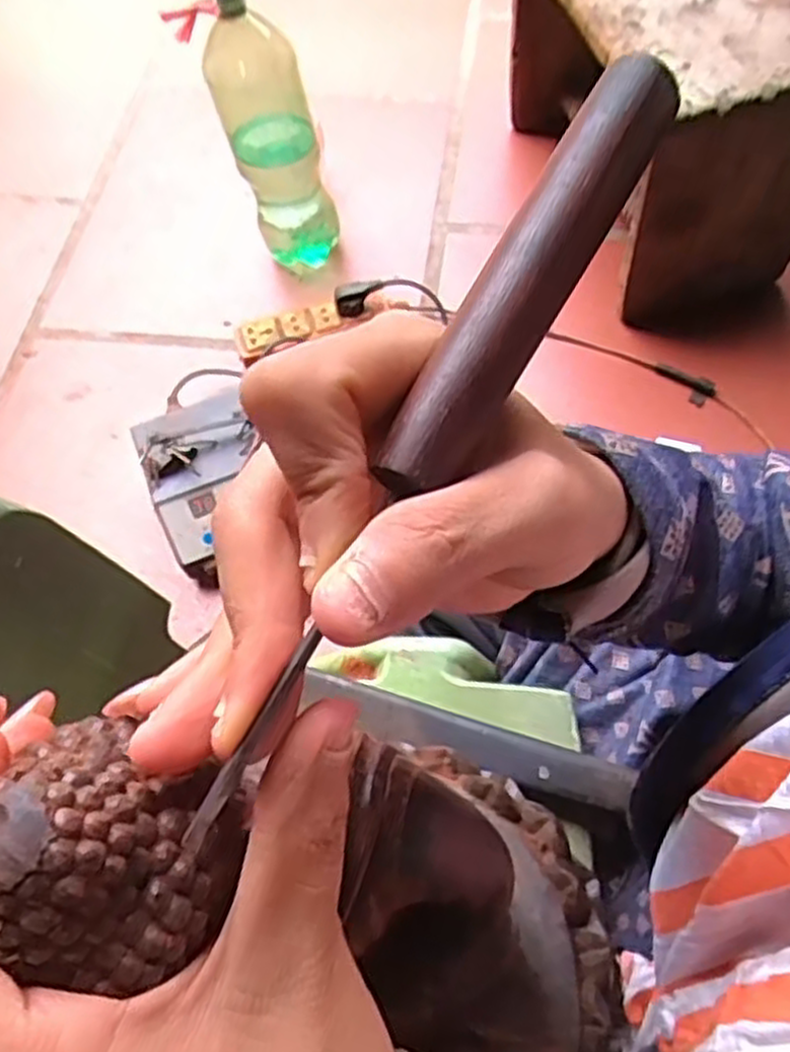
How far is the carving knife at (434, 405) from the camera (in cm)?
16.1
